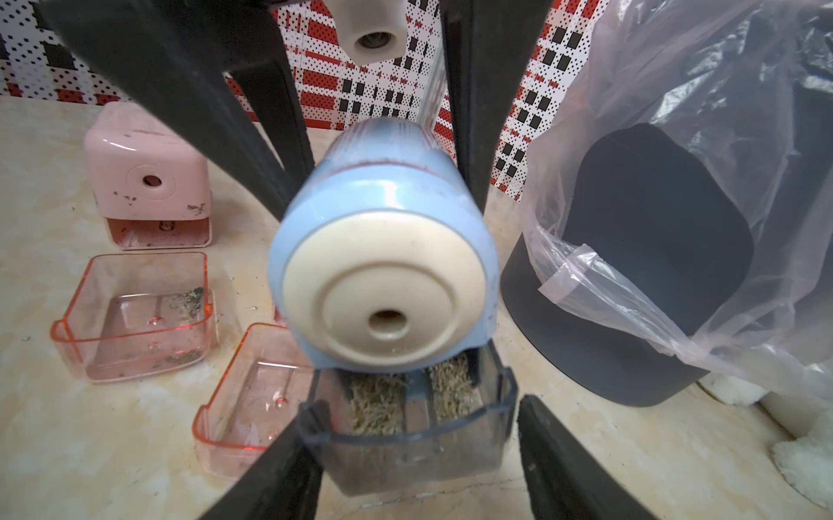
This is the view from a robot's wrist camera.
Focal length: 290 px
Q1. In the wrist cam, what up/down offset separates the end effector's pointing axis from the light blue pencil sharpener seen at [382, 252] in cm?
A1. Up: 6.3 cm.

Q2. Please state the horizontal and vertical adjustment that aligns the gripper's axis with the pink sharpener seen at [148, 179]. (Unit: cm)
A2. Left: 17.0 cm; up: 4.7 cm.

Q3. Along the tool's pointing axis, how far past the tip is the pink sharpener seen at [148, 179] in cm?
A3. 11.7 cm.

